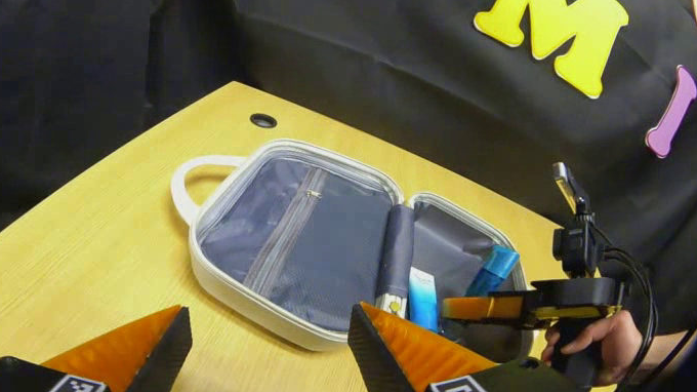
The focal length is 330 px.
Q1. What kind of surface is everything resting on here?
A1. A light wooden table

Q2. Seen from the camera, which is farther off, the point near (x=86, y=253) or pixel (x=141, y=96)?
A2. pixel (x=141, y=96)

Q3. Estimate depth: the suitcase near (x=281, y=253). (in mm)
A3. 306

Q4. Please estimate how far the point near (x=86, y=253) lies from pixel (x=141, y=96). (in mm)
A4. 572

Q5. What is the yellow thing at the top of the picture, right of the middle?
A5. It is a big yellow letter M.

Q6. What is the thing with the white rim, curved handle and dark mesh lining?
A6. It is an open travel or toiletry case.

Q7. Camera distance of pixel (x=534, y=252)? (in mm)
A7. 604

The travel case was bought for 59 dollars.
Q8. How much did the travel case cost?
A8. The travel case cost 59 dollars.

